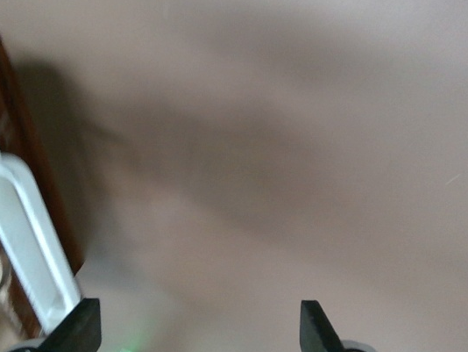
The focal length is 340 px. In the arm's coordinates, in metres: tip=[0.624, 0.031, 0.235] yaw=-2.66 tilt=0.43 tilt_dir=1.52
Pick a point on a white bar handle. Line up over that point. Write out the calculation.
White bar handle: at (3, 180)
Spot straight below the gripper: (259, 117)
Error right in the picture ≈ -0.205 m
Error up in the picture ≈ -0.021 m
Picture right, in the arm's axes = (cos(yaw), sin(yaw)) = (cos(-2.66), sin(-2.66)) = (-0.886, -0.463)
Picture up, in the arm's axes = (-sin(yaw), cos(yaw)) = (0.463, -0.886)
Move = error right × picture right + error up × picture up = -0.205 × (-0.886, -0.463) + (-0.021) × (0.463, -0.886) = (0.172, 0.114) m
New position = tip + move = (0.624, 0.031) + (0.172, 0.114) = (0.796, 0.145) m
Length of the move = √(0.172² + 0.114²) = 0.206 m
Lined up before moving (within 0.02 m)? 0.206 ≥ 0.02, so no
